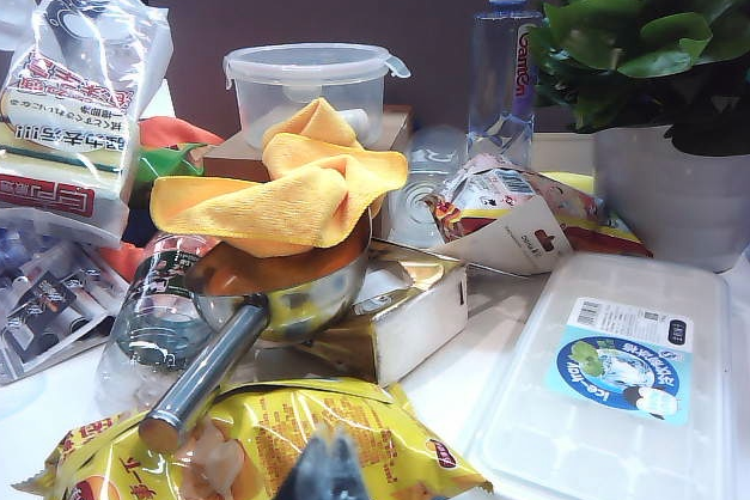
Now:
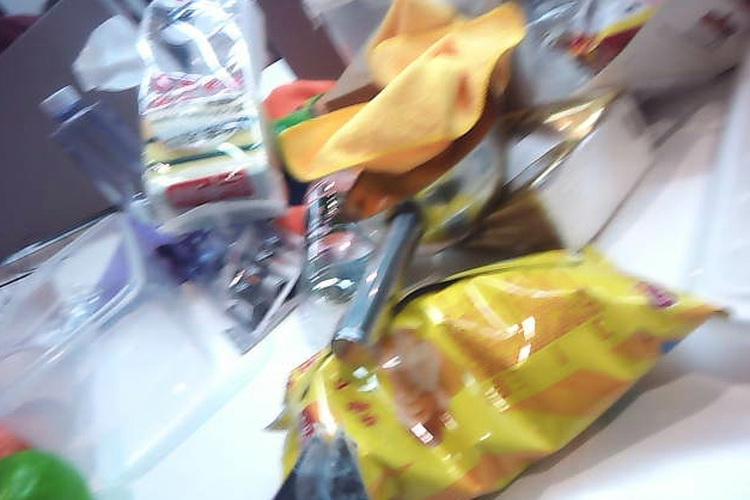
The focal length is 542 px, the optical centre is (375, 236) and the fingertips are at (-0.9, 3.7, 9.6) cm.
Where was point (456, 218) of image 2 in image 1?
[298, 324]
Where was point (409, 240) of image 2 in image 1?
[250, 334]
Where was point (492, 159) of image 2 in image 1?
[347, 282]
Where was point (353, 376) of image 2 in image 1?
[146, 457]
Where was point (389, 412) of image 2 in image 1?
out of view
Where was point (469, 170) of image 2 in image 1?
[327, 286]
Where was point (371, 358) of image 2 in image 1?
[176, 446]
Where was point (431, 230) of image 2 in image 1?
[270, 327]
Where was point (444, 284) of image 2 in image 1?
[268, 387]
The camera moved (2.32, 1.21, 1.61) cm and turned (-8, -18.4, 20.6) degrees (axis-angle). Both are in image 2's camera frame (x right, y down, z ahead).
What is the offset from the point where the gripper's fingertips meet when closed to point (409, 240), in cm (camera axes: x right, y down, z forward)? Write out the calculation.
Match in image 1: (250, 334)
Lens distortion: small
With the camera's turn undone = (250, 334) rotated by (8, 18.4, -20.6) degrees = (451, 263)
Shift in x = 451 - 409 = 42 px
Pixels from centre = 451 - 375 = 76 px
Depth = (focal length * move right - pixels from centre * move ahead) / shift = (542 * 2.32 - 76 * 1.61) / 42 = (1257.44 - 122.36) / 42 = 1135.08 / 42 = 27.0 cm
Right of the camera = (x - centre x) * depth / focal length = (409 - 375) * 27.0 / 542 = 1.7 cm
Down from the camera = (y - centre y) * depth / focal length = (240 - 236) * 27.0 / 542 = 0.2 cm
From the fingertips = (right, down, depth) - fingertips = (1.7, 0.2, 27.0) - (-0.9, 3.7, 9.6) = (2.6, -3.5, 17.4) cm
Would closing now pinch that exact spot? no
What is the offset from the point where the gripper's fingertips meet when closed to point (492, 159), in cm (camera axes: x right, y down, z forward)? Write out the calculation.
Match in image 1: (347, 282)
Lens distortion: small
With the camera's turn undone = (347, 282) rotated by (8, 18.4, -20.6) degrees = (526, 183)
Shift in x = 526 - 492 = 34 px
Pixels from centre = 526 - 375 = 151 px
Depth = (focal length * move right - pixels from centre * move ahead) / shift = (542 * 2.32 - 151 * 1.61) / 34 = (1257.44 - 243.11) / 34 = 1014.33 / 34 = 29.8 cm
Right of the camera = (x - centre x) * depth / focal length = (492 - 375) * 29.8 / 542 = 6.4 cm
Down from the camera = (y - centre y) * depth / focal length = (159 - 236) * 29.8 / 542 = -4.2 cm
From the fingertips = (right, down, depth) - fingertips = (6.4, -4.2, 29.8) - (-0.9, 3.7, 9.6) = (7.3, -7.9, 20.2) cm
Would closing now pinch that exact spot? no
